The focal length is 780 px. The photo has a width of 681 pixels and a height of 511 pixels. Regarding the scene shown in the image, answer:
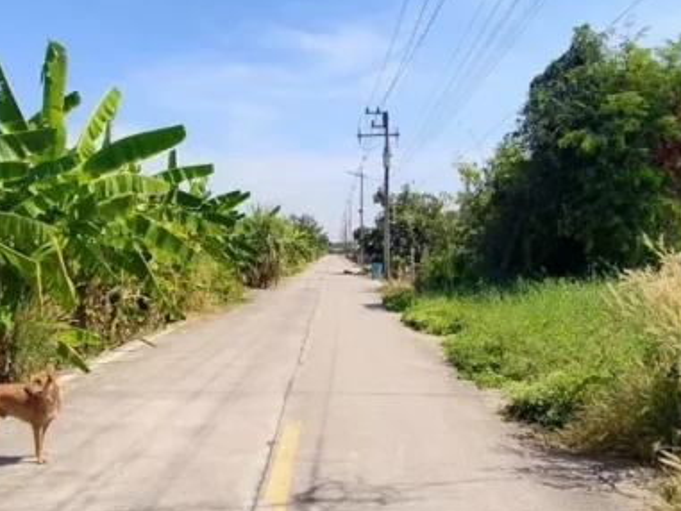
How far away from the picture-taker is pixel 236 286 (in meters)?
29.4

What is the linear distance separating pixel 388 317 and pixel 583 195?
7.00 metres

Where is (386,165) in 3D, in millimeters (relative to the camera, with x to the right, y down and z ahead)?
(3080, -5970, 51924)

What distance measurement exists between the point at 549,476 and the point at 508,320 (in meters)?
9.00

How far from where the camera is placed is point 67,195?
10104 mm

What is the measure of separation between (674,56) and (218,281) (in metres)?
15.4

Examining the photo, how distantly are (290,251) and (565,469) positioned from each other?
4958cm

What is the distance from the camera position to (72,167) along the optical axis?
9.67 meters

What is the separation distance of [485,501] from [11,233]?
5237mm

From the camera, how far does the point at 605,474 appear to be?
6148mm

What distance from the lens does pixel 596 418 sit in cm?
694

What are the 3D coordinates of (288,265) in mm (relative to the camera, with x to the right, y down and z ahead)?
(-3860, 755, 58007)

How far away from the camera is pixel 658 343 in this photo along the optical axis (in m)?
6.57

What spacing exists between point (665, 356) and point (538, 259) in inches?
756

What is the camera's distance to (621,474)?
20.1 feet

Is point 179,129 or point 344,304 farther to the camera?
point 344,304

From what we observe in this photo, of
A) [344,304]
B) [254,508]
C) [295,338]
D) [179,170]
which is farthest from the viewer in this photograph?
[344,304]

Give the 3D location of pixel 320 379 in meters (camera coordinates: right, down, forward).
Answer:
(-0.27, 1.71, 10.72)

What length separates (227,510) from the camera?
4.98 meters

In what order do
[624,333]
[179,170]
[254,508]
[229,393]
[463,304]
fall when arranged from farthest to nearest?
[463,304] > [179,170] > [229,393] > [624,333] > [254,508]

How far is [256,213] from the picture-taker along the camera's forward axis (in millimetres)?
43927

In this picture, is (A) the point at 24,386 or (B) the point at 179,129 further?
(B) the point at 179,129

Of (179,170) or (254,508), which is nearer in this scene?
(254,508)
